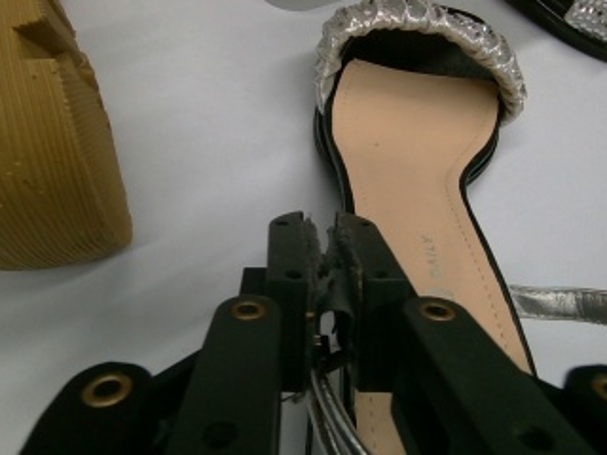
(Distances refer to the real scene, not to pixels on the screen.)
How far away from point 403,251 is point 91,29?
0.189 m

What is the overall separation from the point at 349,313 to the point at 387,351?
1.0 centimetres

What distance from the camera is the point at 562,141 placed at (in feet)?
0.725

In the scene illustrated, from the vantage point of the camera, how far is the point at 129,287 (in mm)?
148

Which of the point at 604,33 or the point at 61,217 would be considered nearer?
the point at 61,217

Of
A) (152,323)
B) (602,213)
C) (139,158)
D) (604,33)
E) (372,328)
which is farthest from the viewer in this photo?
(604,33)

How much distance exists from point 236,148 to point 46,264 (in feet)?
0.308

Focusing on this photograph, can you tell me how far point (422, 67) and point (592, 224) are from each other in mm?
110

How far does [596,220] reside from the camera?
20.1 cm

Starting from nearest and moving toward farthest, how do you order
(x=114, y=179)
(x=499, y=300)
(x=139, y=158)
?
1. (x=499, y=300)
2. (x=114, y=179)
3. (x=139, y=158)

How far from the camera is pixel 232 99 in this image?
19.5 centimetres

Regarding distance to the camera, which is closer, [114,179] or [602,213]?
[114,179]

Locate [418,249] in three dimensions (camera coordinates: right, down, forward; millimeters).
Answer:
(32, 6, 118)

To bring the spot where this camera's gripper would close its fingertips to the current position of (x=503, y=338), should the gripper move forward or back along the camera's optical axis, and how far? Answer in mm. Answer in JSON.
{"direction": "back", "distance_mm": 19}

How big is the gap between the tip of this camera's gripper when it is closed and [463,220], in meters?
0.053

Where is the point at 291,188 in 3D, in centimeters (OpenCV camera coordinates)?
(-0.6, -1.7, 17.9)

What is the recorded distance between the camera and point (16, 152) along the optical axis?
0.085m

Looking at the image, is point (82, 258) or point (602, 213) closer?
point (82, 258)

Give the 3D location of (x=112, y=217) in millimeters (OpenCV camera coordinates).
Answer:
(-54, -3, 113)

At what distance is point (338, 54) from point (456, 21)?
49 millimetres

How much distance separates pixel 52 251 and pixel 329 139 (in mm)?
109

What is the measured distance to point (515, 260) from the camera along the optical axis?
0.601ft

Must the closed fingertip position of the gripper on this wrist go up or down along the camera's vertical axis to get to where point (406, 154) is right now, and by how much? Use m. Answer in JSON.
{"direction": "up", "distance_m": 0.038}

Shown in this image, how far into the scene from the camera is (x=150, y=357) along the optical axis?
0.457 ft

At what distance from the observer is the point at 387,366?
0.266ft

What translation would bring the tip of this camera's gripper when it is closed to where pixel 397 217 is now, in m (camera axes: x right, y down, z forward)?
(0.026, -0.011, 0.020)

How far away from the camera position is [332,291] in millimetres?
92
